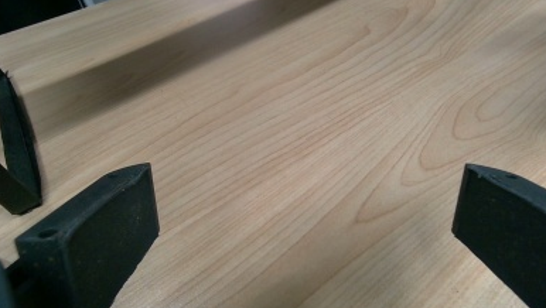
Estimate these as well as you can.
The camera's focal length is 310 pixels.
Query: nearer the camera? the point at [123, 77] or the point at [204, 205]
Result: The point at [204, 205].
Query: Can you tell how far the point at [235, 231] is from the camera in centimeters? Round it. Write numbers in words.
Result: Twenty-one centimetres.
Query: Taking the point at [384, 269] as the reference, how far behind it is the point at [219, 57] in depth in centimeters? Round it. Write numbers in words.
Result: Twenty centimetres.
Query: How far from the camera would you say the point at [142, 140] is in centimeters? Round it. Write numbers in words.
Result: Twenty-nine centimetres.
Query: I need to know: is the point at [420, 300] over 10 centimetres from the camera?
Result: Yep.
